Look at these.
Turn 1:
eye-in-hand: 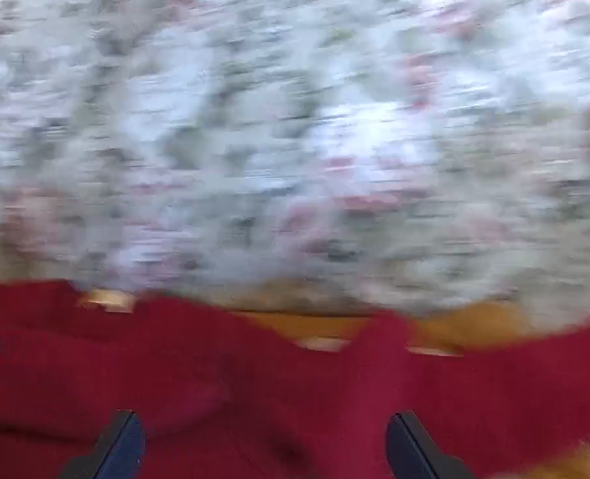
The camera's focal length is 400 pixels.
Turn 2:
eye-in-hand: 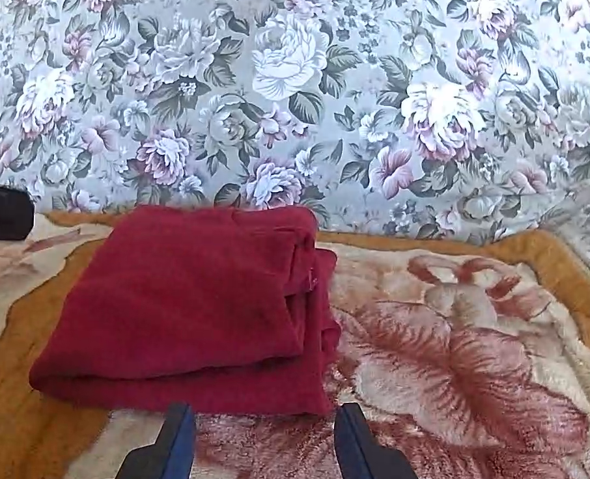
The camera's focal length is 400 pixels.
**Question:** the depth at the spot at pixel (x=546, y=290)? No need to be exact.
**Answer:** roughly 37 cm

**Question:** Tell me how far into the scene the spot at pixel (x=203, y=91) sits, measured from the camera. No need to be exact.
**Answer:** roughly 52 cm

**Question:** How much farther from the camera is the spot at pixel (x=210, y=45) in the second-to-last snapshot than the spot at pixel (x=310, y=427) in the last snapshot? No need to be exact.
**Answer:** 20 cm

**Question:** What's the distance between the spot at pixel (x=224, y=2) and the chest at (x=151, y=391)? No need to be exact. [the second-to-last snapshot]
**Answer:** roughly 41 cm

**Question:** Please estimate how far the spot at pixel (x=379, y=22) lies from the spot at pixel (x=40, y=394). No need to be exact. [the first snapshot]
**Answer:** roughly 48 cm

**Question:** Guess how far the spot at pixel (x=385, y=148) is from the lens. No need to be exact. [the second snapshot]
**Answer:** roughly 51 cm

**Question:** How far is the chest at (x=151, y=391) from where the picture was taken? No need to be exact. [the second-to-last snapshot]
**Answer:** roughly 26 cm

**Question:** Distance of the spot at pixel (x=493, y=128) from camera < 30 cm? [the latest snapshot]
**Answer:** no

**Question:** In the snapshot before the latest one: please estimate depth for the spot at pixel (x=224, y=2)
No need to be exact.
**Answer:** roughly 40 cm

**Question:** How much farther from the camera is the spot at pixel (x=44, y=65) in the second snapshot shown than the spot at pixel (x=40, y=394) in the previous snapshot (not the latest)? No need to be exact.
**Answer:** 30 cm

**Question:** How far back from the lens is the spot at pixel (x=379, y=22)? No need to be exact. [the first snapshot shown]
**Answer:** roughly 40 cm

